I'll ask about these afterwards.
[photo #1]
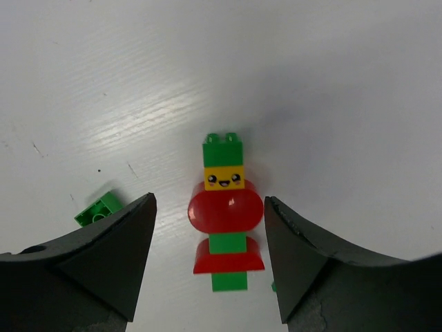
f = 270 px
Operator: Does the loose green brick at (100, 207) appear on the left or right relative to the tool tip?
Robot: Left.
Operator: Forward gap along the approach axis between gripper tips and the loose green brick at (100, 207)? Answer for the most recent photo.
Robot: 4.2 cm.
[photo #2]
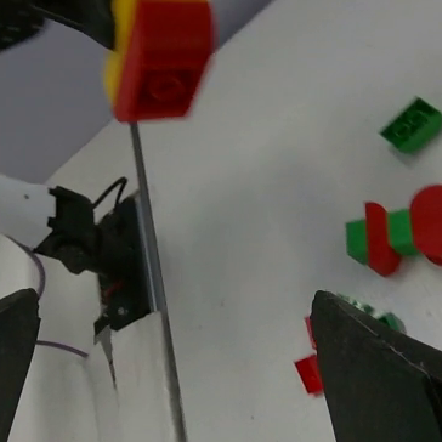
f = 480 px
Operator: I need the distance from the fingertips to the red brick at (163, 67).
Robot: 9.8 cm.
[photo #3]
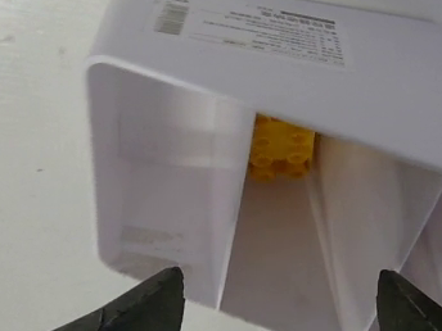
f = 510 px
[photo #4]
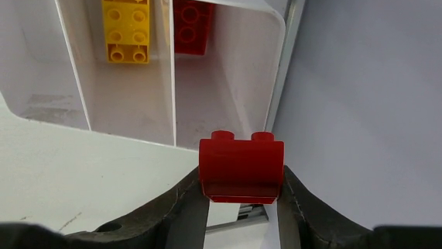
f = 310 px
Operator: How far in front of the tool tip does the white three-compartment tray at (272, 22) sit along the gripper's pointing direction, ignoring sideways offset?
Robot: 5.1 cm.
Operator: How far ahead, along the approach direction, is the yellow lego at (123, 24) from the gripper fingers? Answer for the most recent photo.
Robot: 12.0 cm.
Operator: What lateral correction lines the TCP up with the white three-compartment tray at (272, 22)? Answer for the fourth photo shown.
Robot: Right by 1.4 cm.
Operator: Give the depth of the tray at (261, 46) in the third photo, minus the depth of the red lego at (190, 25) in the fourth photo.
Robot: -6.9 cm.
